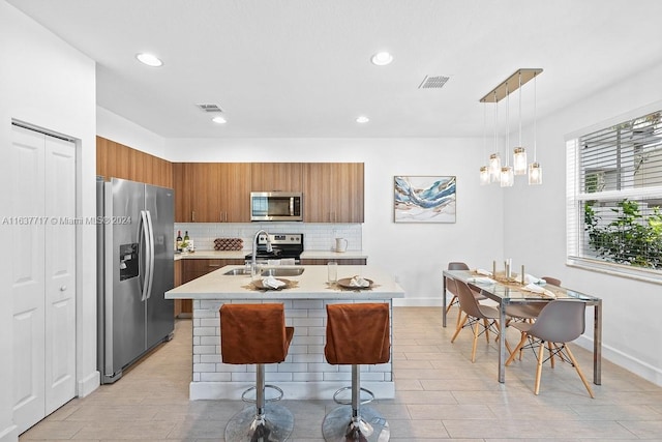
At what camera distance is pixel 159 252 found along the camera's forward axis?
3545 millimetres

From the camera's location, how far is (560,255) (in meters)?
3.99

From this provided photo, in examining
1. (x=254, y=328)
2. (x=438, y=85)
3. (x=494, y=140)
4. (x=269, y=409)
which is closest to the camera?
(x=254, y=328)

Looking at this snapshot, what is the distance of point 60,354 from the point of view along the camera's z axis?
2416 millimetres

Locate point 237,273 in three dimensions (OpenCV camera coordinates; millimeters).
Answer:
(-878, 495, 3148)

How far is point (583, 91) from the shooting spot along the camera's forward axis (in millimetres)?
3346

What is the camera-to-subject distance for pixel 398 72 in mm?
2904

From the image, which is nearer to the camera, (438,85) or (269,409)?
(269,409)

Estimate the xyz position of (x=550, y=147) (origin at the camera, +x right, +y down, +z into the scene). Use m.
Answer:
(2.69, -0.90, 4.11)

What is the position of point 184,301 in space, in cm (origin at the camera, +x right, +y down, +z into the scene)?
(-205, 113, 470)

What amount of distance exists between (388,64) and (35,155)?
262 centimetres

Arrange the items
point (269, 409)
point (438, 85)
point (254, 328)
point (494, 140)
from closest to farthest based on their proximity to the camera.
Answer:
point (254, 328) → point (269, 409) → point (438, 85) → point (494, 140)

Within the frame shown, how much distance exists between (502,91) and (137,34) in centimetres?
315

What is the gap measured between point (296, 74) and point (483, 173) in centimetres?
204

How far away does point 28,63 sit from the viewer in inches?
84.0

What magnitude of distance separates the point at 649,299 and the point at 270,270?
327cm

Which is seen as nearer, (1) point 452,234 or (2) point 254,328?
(2) point 254,328

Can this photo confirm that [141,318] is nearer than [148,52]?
No

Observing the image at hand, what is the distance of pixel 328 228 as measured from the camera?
529 centimetres

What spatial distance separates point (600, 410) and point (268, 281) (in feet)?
8.39

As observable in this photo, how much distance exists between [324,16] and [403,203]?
3501 mm

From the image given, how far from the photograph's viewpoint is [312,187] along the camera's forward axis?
4980 millimetres

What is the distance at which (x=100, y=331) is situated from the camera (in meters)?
2.80
